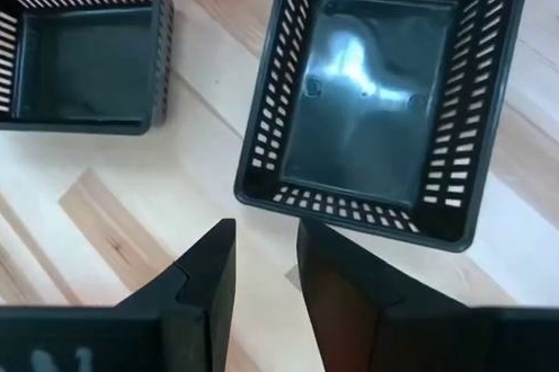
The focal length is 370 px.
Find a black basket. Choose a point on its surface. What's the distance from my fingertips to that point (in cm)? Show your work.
Where the fingertips would meet: pixel (272, 233), depth ≈ 10.9 cm
Black basket: pixel (390, 45), depth ≈ 22.4 cm
Forward = object depth - fingertip depth = 22.4 - 10.9 = 11.5 cm
Right of the fingertips ≈ 8.3 cm
Down from the fingertips ≈ -9.5 cm
Distance = sqrt(forward^2 + right^2 + down^2) = sqrt(11.5^2 + 8.3^2 + (-9.5)^2) = 17.1 cm
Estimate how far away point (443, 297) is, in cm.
6.2
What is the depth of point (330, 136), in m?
0.229
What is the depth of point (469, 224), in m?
0.161
